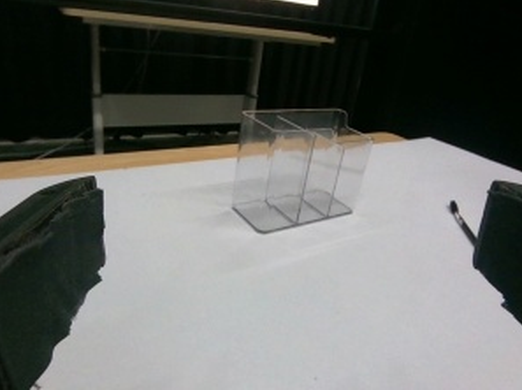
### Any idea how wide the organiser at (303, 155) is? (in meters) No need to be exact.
around 0.13 m

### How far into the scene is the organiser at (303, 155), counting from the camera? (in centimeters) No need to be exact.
around 34 cm

